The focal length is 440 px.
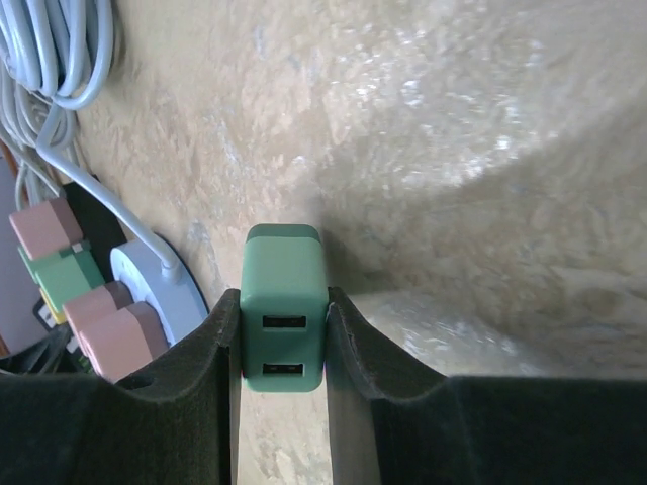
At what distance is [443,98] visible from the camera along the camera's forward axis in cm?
10.8

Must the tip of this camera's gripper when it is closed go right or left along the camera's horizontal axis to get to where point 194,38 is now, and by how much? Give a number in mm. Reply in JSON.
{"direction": "left", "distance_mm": 40}

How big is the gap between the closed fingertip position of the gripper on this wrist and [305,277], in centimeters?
2.2

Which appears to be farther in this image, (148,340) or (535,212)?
(148,340)

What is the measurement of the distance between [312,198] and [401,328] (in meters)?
0.056

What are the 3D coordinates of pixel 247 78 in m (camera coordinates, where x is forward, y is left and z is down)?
(0.162, 0.029, -0.061)

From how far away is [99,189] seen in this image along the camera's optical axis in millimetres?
218

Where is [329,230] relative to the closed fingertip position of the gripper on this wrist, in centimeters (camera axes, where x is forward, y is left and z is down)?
(1.2, -1.5, -2.2)

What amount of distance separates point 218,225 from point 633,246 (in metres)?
0.180

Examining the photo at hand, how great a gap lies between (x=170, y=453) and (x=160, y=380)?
1.8 cm

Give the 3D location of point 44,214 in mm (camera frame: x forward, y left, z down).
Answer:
(349, 233, -23)

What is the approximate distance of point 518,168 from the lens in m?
0.102

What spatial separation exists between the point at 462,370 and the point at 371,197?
6.0 centimetres

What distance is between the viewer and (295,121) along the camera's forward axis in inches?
5.96

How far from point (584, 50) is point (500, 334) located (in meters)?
0.072

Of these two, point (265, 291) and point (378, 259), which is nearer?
point (265, 291)

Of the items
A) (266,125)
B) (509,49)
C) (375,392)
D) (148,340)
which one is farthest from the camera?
(148,340)

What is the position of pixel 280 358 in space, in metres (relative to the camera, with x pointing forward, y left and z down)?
(0.129, 0.013, 0.034)

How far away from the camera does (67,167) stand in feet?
0.713

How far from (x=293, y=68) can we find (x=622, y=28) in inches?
3.53

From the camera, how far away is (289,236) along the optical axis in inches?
5.73

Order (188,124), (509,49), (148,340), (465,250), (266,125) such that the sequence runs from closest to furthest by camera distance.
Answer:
(509,49) → (465,250) → (266,125) → (188,124) → (148,340)

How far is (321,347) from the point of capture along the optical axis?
131mm

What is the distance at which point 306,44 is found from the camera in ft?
0.440

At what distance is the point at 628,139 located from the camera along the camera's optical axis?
0.278 ft

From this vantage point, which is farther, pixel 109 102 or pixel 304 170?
pixel 109 102

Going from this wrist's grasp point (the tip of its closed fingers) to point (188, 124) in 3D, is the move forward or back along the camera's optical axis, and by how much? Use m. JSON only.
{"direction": "forward", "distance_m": 0.062}
